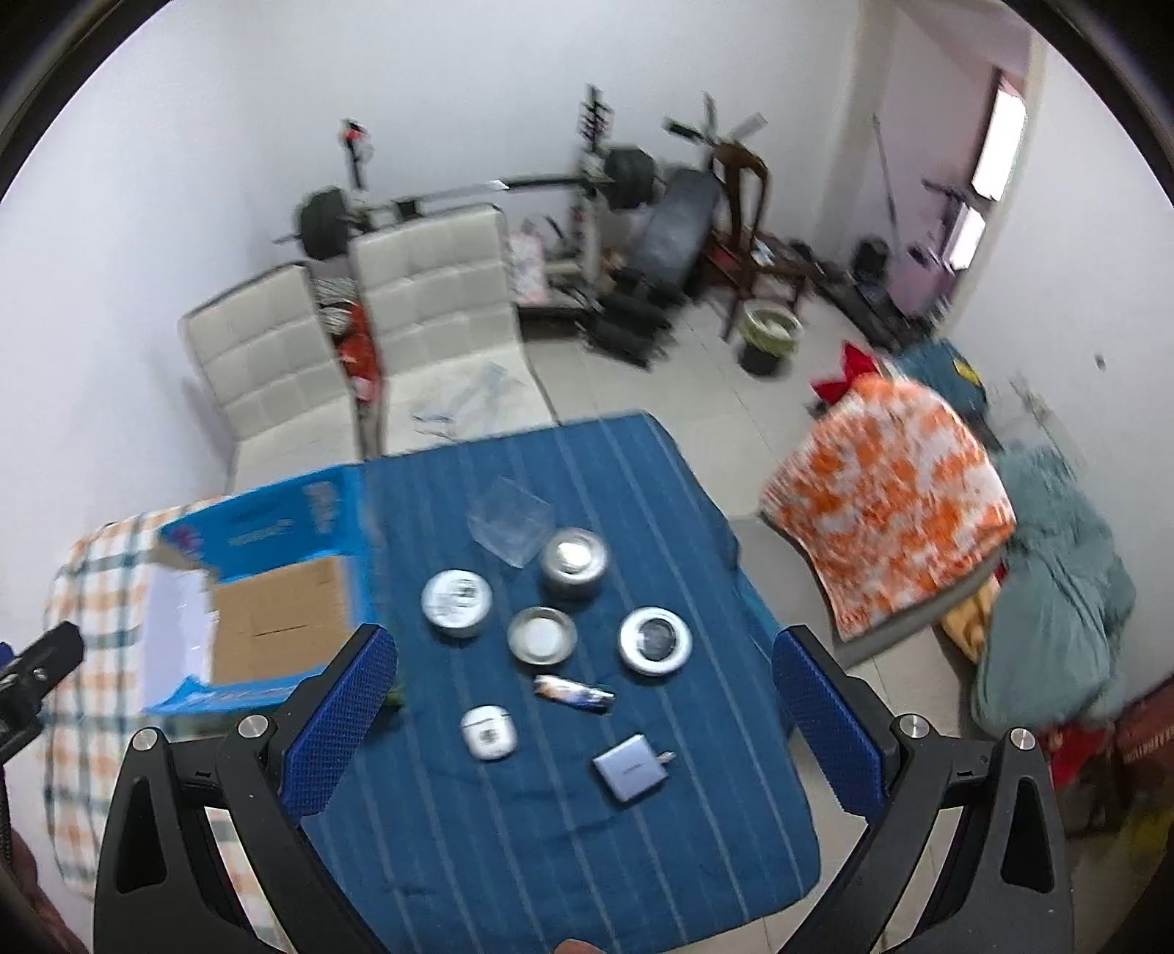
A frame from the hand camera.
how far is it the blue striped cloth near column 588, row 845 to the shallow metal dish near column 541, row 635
22.8 cm
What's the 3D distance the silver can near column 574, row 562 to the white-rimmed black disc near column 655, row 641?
11.9 cm
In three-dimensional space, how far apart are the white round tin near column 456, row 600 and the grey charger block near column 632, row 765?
24.7 cm
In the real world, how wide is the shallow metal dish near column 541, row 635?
7.3 cm
